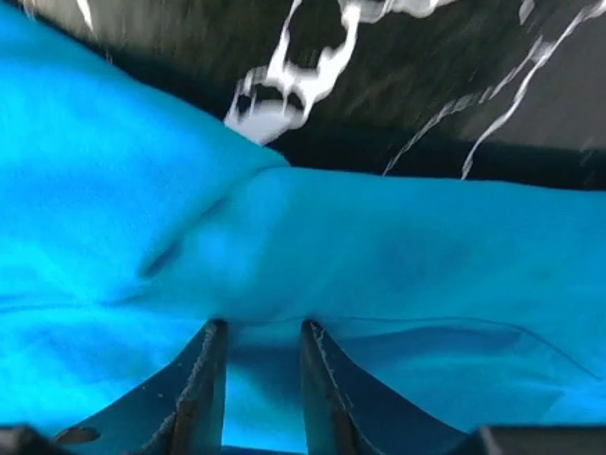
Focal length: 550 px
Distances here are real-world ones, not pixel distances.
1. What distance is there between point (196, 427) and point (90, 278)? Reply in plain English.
It comes to 62 mm.
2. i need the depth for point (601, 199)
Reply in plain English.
I'd estimate 131 mm.
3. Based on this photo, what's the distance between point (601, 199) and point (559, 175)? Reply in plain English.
Just about 11 mm.
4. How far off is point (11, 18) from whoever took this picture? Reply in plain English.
Somewhere near 112 mm.
